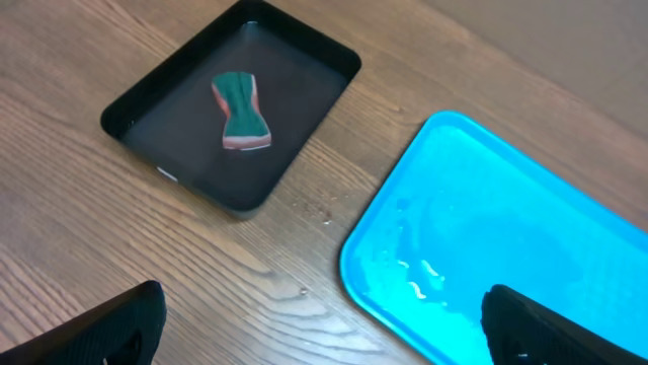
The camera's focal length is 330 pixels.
If you want to line up with the black tray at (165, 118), is it a left or a right move? Use a full sentence. To line up with the black tray, the gripper must shift left.
Tell me the gap between the fingertips and the light blue plate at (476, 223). I need it in centimeters. Use a full sentence. The light blue plate sits 35.8 centimetres from the gripper's fingertips.
How far forward must the end effector still travel before its fingertips draw level with the black tray, in centimeters? Use a full sentence. The remaining forward travel before the fingers are even with the black tray is 29.7 centimetres.
